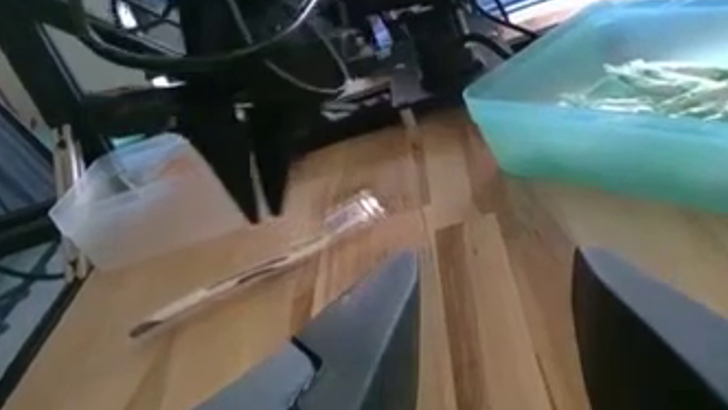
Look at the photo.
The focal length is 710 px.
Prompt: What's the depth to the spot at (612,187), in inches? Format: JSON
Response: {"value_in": 17.8}

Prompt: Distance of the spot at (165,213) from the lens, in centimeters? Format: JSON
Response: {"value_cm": 61.2}

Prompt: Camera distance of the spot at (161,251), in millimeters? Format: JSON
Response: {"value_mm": 633}

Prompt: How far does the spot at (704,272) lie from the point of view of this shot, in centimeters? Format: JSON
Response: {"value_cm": 36.1}

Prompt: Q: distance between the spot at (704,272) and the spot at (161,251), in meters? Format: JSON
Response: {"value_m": 0.443}

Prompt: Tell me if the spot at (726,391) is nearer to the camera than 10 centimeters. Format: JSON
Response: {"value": true}

